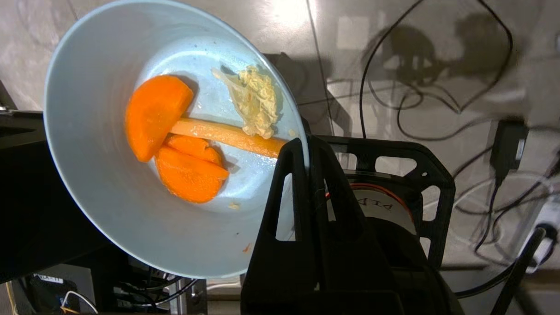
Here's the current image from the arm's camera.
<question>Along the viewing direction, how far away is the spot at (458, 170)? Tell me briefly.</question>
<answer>0.732 m from the camera.</answer>
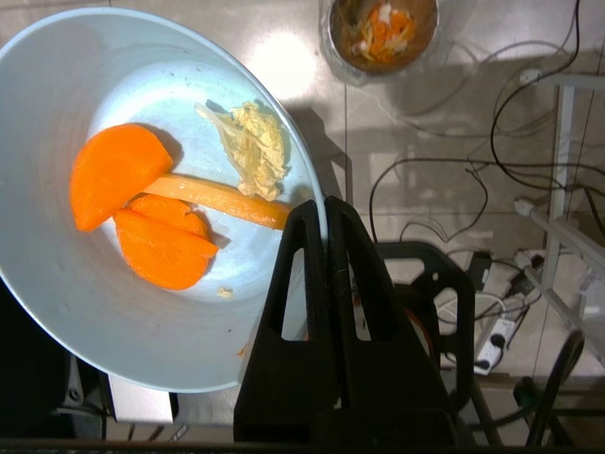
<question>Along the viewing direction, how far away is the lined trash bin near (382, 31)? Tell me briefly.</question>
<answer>0.968 m from the camera.</answer>
